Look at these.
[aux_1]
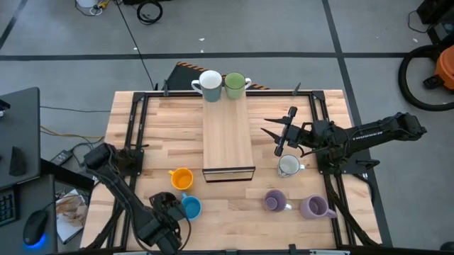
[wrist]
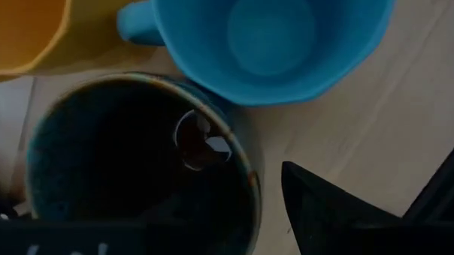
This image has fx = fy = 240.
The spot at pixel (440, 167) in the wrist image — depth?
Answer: roughly 17.9 cm
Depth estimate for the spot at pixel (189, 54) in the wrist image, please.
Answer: roughly 10.7 cm
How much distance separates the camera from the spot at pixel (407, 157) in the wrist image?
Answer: roughly 18.3 cm
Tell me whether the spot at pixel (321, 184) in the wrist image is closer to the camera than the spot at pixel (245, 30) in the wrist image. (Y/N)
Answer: Y
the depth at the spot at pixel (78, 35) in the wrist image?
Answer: roughly 11.4 cm
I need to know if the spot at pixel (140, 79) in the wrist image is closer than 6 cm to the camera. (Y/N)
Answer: N
